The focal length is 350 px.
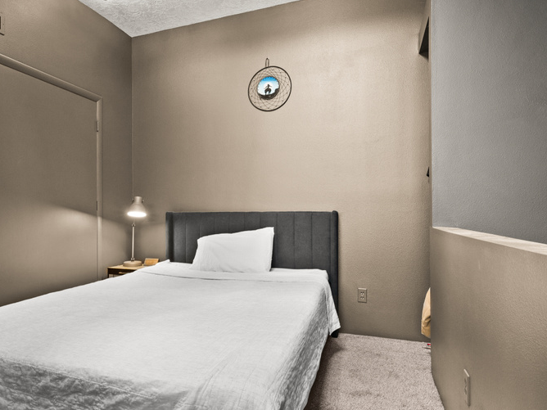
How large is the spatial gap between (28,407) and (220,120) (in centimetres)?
280

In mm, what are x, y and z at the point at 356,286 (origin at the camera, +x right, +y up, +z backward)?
(698, -701, -3126)

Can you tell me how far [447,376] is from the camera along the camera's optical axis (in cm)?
191

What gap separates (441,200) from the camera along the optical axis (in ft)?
7.02

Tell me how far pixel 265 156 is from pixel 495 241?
2.30 meters

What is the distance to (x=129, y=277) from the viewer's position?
258cm

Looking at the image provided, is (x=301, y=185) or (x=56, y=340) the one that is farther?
(x=301, y=185)

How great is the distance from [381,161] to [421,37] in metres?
0.96

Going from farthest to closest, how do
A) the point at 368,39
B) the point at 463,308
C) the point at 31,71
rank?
the point at 368,39
the point at 31,71
the point at 463,308

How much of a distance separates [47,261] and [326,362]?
7.61 ft

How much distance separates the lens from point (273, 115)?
10.9ft

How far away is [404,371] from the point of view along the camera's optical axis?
2.41 m

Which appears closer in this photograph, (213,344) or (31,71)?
(213,344)

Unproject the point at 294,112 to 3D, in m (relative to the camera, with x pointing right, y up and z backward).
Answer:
(0.17, 0.85, -3.28)

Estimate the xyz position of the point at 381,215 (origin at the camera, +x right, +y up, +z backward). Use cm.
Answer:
(89, -9, -307)

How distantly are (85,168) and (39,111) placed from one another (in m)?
0.62

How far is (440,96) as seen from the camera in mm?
2158

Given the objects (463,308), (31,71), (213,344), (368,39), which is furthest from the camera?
(368,39)

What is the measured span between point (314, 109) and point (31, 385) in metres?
2.83

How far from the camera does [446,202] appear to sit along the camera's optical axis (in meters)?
2.13

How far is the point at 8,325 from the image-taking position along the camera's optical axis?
4.66 feet

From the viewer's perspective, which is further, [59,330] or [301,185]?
[301,185]

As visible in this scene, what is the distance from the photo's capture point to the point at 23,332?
4.44ft
